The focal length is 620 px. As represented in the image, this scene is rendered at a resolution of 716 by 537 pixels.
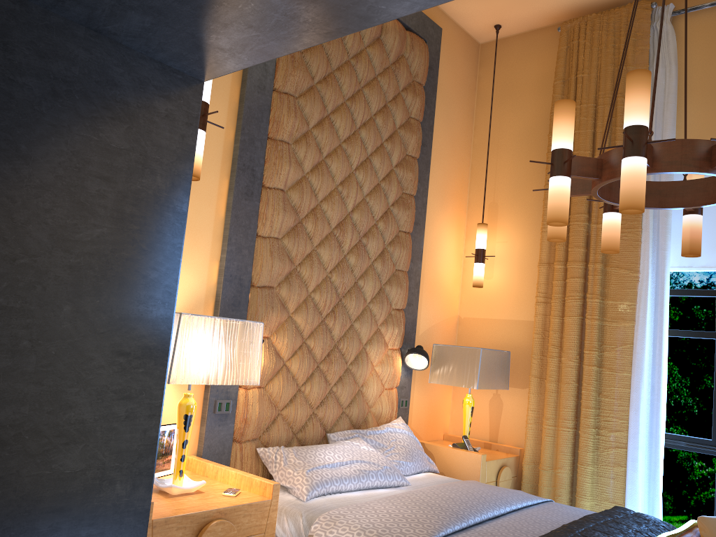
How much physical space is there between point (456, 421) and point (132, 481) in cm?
392

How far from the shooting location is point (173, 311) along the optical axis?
70.8 inches

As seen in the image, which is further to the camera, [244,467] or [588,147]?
[588,147]

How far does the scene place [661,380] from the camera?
4.23 m

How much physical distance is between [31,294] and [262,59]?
844 mm

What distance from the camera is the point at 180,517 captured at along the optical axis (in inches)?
97.0

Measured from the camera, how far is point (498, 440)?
16.5 ft

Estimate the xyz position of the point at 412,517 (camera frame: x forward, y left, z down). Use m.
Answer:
(2.93, -0.26, 1.12)

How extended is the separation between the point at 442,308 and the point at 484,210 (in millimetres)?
894

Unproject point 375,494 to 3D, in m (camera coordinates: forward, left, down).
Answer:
(3.53, -0.10, 1.21)

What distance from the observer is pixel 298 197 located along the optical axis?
3.79 meters

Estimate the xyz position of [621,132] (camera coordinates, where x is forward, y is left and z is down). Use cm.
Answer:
(455, -194, -109)

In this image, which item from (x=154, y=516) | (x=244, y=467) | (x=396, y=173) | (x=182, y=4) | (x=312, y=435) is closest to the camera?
(x=182, y=4)

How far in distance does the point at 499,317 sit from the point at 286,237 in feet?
7.30

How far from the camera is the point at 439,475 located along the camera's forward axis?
4257 millimetres

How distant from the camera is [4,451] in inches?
57.2

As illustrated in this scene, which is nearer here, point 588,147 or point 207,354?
point 207,354

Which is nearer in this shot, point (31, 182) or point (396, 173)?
point (31, 182)

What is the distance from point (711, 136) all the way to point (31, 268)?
4.42m

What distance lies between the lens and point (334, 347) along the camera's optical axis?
408 centimetres

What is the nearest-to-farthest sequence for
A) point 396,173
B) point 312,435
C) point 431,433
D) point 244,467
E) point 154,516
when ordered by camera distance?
point 154,516
point 244,467
point 312,435
point 396,173
point 431,433

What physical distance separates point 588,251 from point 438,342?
140 cm

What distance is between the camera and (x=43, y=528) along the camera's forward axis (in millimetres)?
1522
